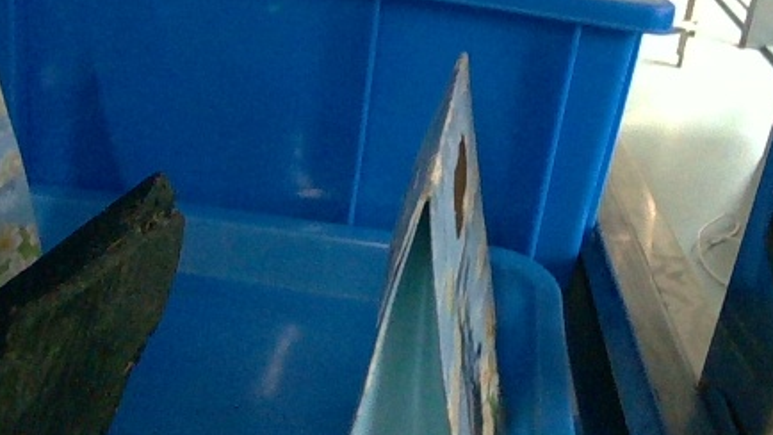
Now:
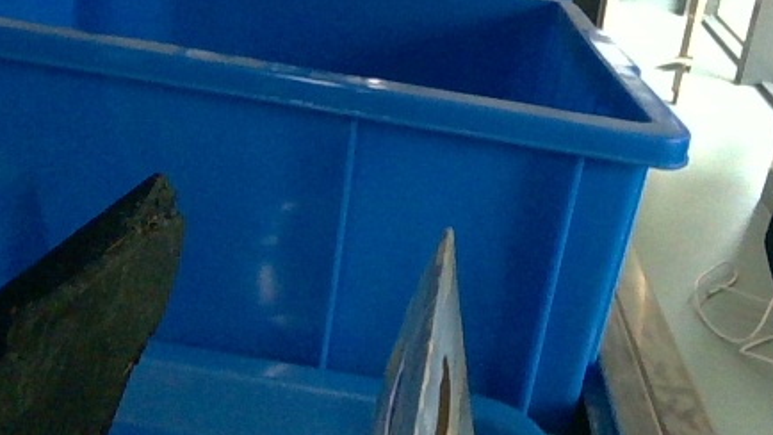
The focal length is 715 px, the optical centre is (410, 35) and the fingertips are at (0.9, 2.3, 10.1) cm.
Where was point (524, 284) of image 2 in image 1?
[529, 143]
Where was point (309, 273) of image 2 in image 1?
[337, 142]
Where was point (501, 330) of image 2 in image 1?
[509, 187]
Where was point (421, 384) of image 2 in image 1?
[438, 153]
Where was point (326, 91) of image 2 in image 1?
out of view
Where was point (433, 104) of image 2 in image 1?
out of view
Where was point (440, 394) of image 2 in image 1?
[457, 165]
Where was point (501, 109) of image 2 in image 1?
out of view
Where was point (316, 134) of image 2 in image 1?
[343, 11]
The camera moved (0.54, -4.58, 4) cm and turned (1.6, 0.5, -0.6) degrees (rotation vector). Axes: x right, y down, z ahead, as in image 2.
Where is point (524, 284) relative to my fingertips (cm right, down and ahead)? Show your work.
In image 1: (529, 143)
Lens distortion: small
Without the rotation = (529, 143) rotated by (-1.6, -0.5, 0.6) degrees = (522, 165)
Disparity in y = 165 - 284 = -119 px
Pixels from centre = 165 - 35 = 130 px
Depth = (focal length * move down - pixels from centre * move ahead) / disparity = (715 * (-4.58) - 130 * 4) / (-119) = (-3274.7 - 520) / (-119) = -3794.7 / (-119) = 31.9 cm
Right of the camera = (x - centre x) * depth / focal length = (524 - 410) * 31.9 / 715 = 5.1 cm
Down from the camera = (y - centre y) * depth / focal length = (284 - 35) * 31.9 / 715 = 11.1 cm
From the fingertips = (right, down, depth) - fingertips = (5.1, 11.1, 31.9) - (0.9, 2.3, 10.1) = (4.2, 8.8, 21.8) cm
Would the fingertips close on that exact spot? no
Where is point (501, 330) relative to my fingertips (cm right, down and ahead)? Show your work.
In image 1: (509, 187)
Lens distortion: small
Without the rotation = (509, 187) rotated by (-1.6, -0.5, 0.6) degrees = (502, 209)
Disparity in y = 209 - 330 = -121 px
Pixels from centre = 209 - 35 = 174 px
Depth = (focal length * move down - pixels from centre * move ahead) / disparity = (715 * (-4.58) - 174 * 4) / (-121) = (-3274.7 - 696) / (-121) = -3970.7 / (-121) = 32.8 cm
Right of the camera = (x - centre x) * depth / focal length = (501 - 410) * 32.8 / 715 = 4.2 cm
Down from the camera = (y - centre y) * depth / focal length = (330 - 35) * 32.8 / 715 = 13.5 cm
From the fingertips = (right, down, depth) - fingertips = (4.2, 13.5, 32.8) - (0.9, 2.3, 10.1) = (3.3, 11.2, 22.7) cm
Would the fingertips close on that exact spot? no
